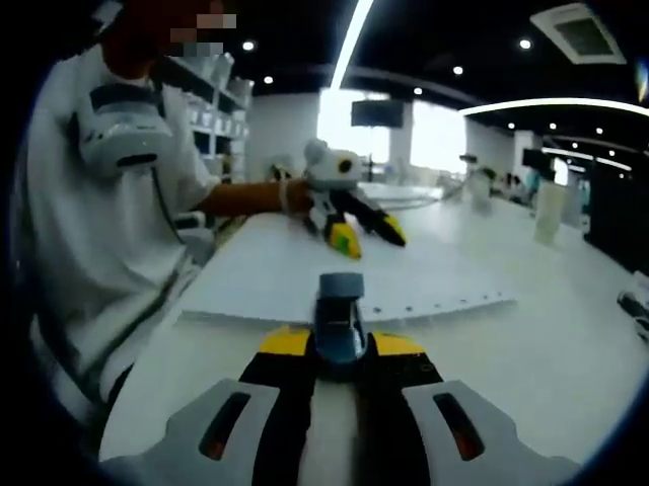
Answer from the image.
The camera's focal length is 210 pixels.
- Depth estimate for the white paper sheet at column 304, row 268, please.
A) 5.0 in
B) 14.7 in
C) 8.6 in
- C
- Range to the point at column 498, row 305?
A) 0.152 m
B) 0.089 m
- A
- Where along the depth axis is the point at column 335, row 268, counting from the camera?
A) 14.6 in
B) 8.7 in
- B
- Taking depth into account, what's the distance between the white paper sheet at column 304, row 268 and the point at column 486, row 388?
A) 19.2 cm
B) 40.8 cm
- A
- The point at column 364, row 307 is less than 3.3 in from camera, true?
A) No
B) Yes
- A
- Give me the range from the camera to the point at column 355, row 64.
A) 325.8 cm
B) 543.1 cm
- A
